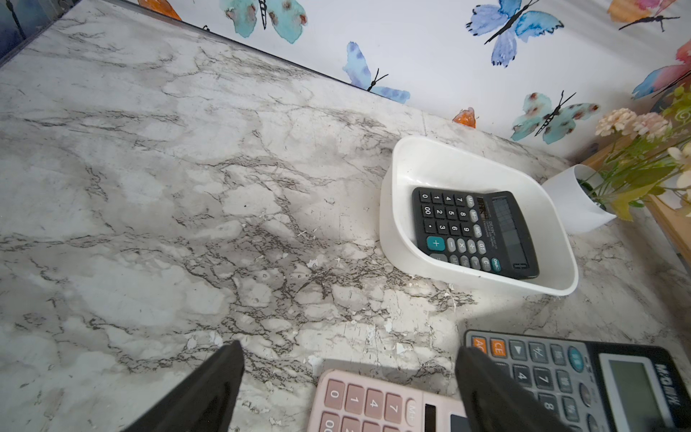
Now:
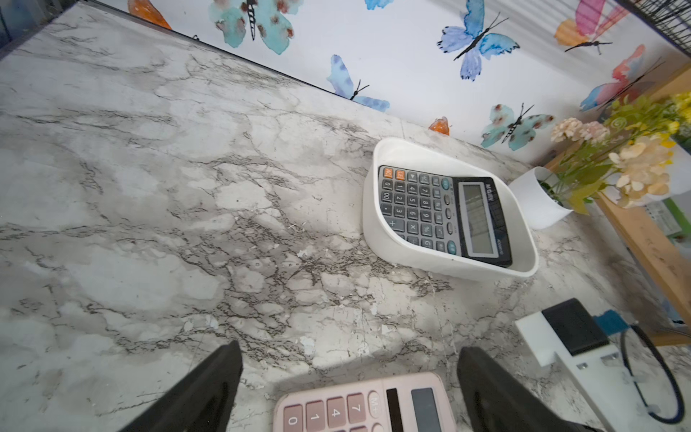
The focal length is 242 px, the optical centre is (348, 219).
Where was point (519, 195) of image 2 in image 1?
[555, 197]
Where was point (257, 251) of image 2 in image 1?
[265, 261]
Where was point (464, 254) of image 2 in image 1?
[492, 269]
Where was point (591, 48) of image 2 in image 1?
[652, 25]
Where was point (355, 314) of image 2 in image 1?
[367, 331]
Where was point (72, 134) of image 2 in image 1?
[78, 137]
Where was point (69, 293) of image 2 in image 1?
[72, 308]
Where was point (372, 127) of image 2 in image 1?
[390, 121]
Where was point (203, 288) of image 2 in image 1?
[208, 301]
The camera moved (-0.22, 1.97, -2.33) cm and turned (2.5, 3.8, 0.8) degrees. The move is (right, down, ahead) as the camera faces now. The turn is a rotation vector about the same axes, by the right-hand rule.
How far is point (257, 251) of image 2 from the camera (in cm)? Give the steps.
Match in image 1: (265, 261)
Lens distortion: small
With the camera's turn undone = (265, 261) rotated by (-2.5, -3.8, -0.8) degrees = (246, 275)
Disparity in y = 275 - 251 = 24 px
Pixels from centre = 275 - 219 = 56 px
Depth = (focal length * move down - pixels from centre * move ahead) / disparity = (242 * 1.97 - 56 * (-2.33)) / 24 = (476.74 - (-130.48)) / 24 = 607.22 / 24 = 25.3 cm
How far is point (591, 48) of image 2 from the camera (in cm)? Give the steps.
Match in image 1: (652, 25)
Lens distortion: small, but non-square pixels can throw off triangulation
Depth by eye: about 43.4 cm
